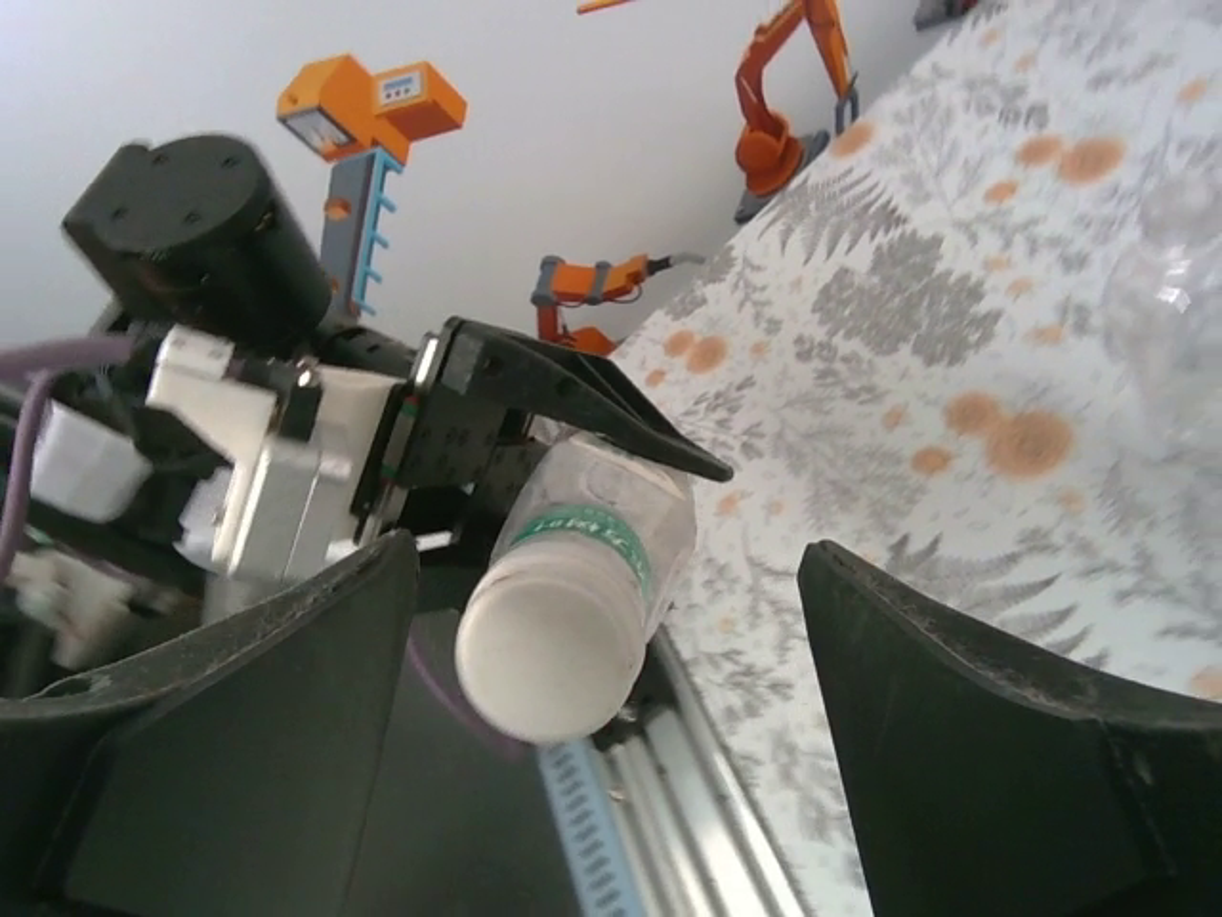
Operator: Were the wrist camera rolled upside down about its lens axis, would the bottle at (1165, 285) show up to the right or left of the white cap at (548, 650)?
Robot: left
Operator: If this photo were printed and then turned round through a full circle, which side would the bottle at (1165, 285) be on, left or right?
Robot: right
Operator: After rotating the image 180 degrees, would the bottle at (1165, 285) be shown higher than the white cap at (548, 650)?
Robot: no
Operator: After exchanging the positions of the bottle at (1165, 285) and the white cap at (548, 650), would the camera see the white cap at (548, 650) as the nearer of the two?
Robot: no
